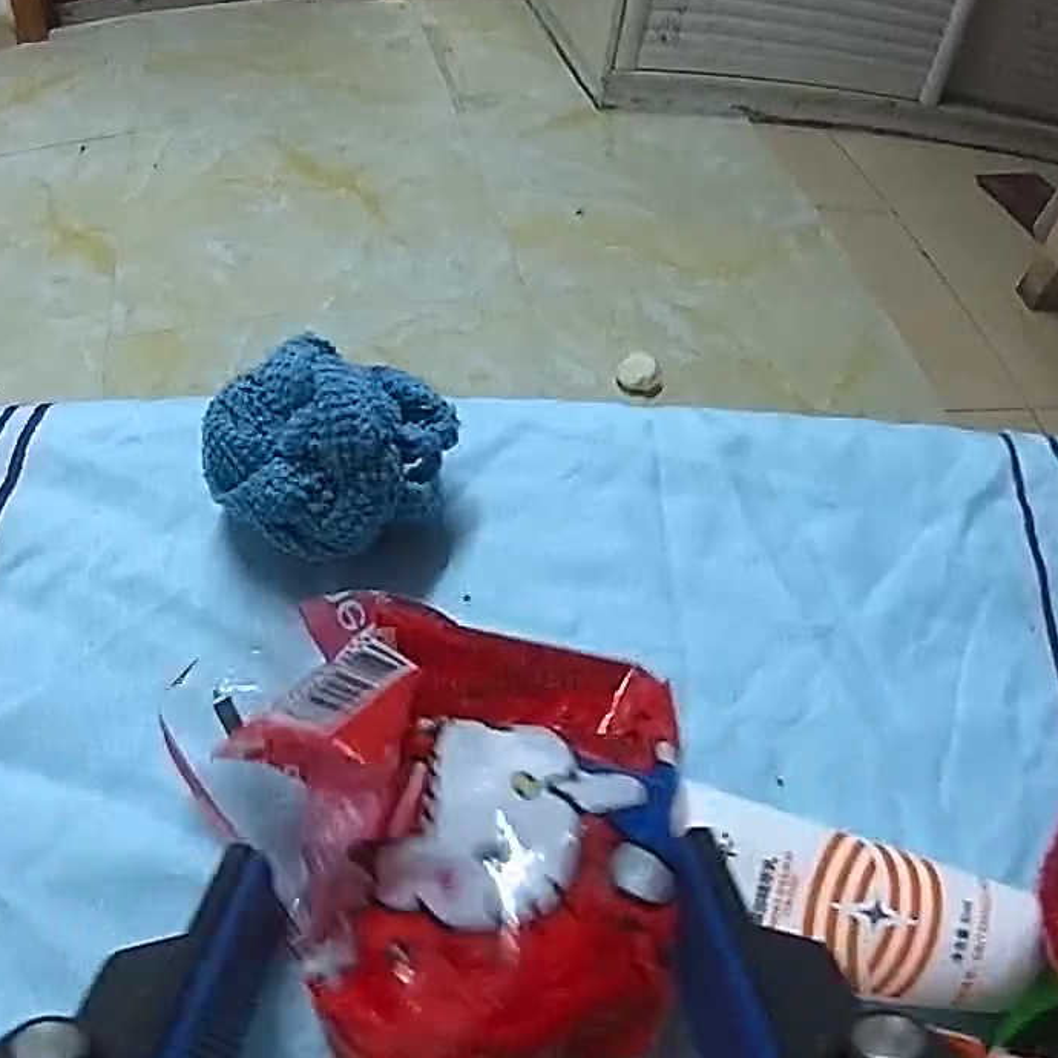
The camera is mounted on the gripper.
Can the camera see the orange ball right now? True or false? False
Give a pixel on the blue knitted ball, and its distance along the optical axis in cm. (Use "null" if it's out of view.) (330,462), 13.9 cm
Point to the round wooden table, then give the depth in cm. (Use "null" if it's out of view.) null
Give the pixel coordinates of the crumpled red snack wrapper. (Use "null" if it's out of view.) (491,906)
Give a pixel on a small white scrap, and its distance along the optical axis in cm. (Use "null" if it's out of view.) (640,373), 123.9 cm
